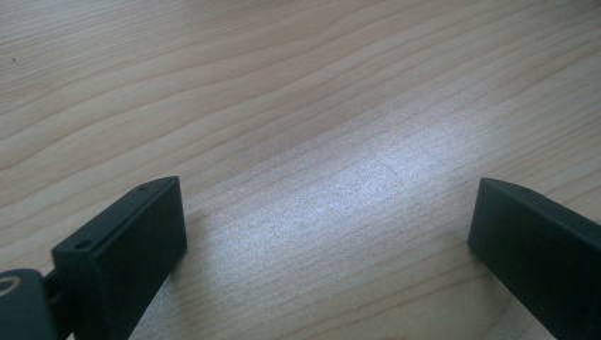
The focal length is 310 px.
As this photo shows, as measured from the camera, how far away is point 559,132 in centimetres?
11.8

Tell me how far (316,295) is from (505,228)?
54 mm

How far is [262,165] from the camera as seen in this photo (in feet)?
0.37

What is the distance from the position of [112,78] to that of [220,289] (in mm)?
101

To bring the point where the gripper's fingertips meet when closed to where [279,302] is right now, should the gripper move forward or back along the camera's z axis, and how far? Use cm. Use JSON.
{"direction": "back", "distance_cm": 2.2}

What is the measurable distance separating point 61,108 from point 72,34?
44mm

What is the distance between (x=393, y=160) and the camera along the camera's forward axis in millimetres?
113

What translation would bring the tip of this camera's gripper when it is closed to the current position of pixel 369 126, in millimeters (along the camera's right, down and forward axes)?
(17, -24, 6)

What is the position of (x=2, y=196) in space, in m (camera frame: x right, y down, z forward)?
(-0.103, 0.009, 0.106)

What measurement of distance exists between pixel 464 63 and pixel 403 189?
0.07 metres

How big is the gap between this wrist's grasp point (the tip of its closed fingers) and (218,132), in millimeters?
46

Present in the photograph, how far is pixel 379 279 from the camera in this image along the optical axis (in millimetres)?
95

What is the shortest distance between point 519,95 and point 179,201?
5.38 inches

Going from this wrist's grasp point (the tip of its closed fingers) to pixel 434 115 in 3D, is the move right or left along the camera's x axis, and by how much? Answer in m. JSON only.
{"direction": "right", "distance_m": 0.044}

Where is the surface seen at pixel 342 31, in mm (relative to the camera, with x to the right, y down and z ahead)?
(20, -65, 143)

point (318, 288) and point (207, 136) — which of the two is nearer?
point (318, 288)

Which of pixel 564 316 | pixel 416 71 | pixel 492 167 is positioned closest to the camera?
pixel 564 316

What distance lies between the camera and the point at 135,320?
0.214 ft

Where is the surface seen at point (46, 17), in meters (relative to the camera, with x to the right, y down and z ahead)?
(-0.124, -0.074, 0.149)

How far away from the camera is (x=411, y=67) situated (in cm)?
13.3

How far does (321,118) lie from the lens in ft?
0.40

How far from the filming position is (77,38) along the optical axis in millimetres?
142

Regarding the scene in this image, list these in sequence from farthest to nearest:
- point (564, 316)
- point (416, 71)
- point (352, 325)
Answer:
point (416, 71)
point (352, 325)
point (564, 316)

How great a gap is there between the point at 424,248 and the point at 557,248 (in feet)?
0.13

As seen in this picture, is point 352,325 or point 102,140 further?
point 102,140

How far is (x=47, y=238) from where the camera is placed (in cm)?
9.9

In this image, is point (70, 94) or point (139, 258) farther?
point (70, 94)
